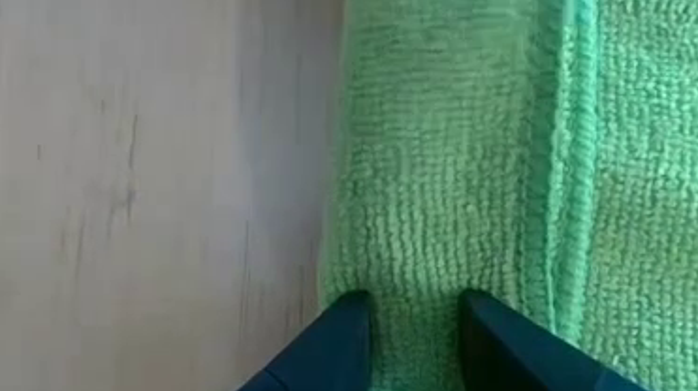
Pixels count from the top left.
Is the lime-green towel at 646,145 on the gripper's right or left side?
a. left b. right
b
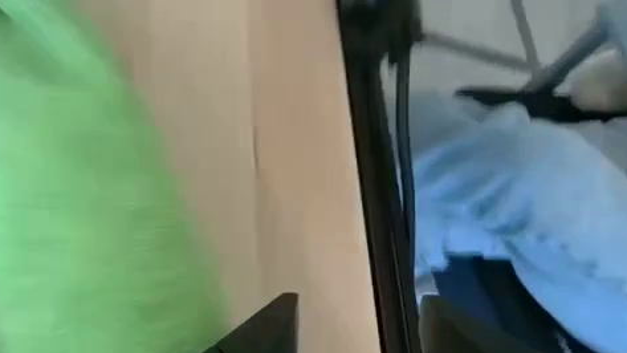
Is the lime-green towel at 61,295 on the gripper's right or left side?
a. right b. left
b
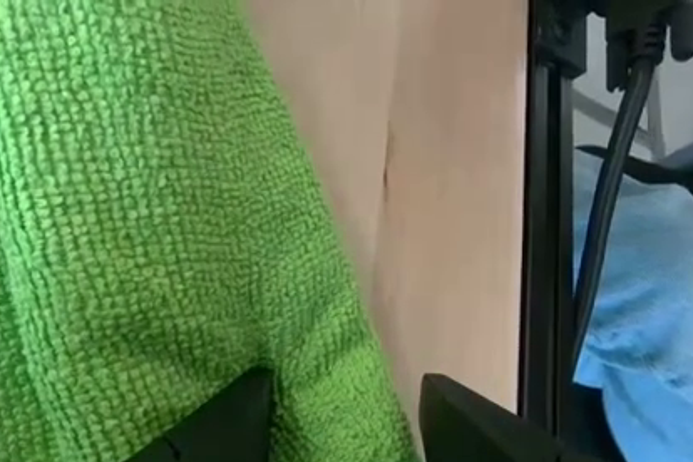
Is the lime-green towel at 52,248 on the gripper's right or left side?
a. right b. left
b
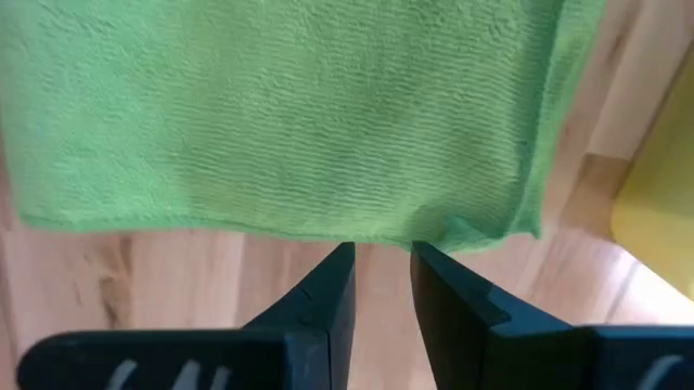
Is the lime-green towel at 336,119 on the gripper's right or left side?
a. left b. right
a
